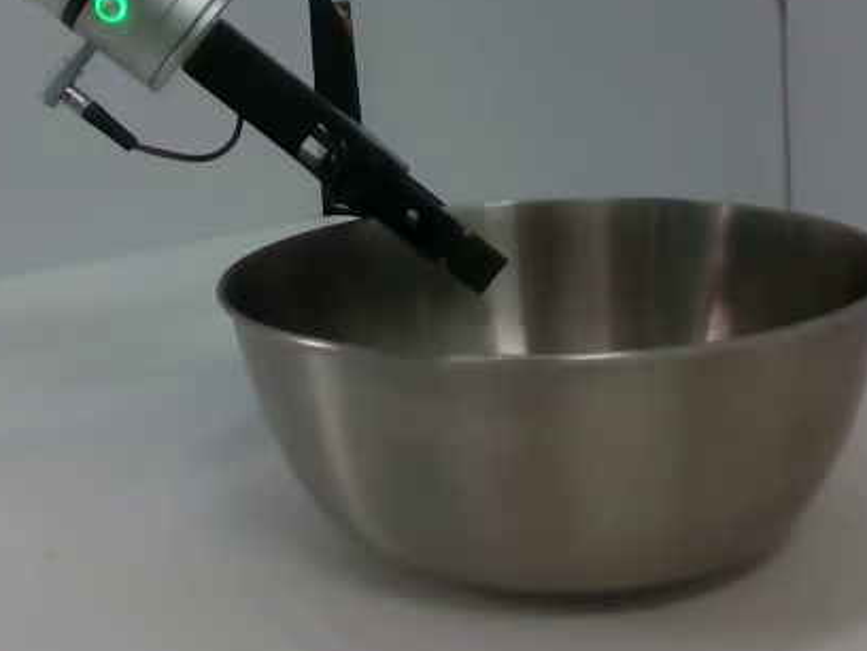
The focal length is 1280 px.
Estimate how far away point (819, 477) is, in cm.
38.3
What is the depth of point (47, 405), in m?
0.615
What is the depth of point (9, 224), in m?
0.887
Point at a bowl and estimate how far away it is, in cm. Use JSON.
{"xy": [589, 456], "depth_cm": 35.0}
